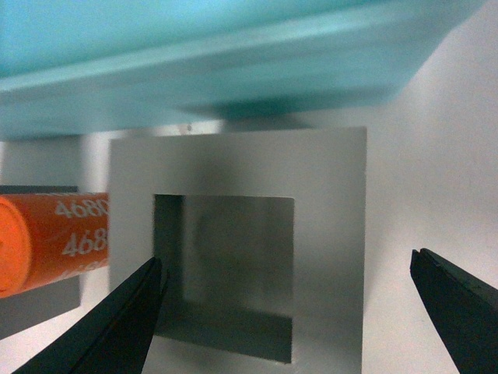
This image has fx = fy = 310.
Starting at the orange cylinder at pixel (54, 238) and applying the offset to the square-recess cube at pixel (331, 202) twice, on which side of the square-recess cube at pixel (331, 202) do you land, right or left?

right

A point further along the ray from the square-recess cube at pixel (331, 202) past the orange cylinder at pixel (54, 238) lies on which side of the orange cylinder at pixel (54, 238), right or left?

left

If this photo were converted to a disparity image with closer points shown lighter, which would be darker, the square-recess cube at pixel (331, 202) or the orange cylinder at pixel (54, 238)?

the orange cylinder

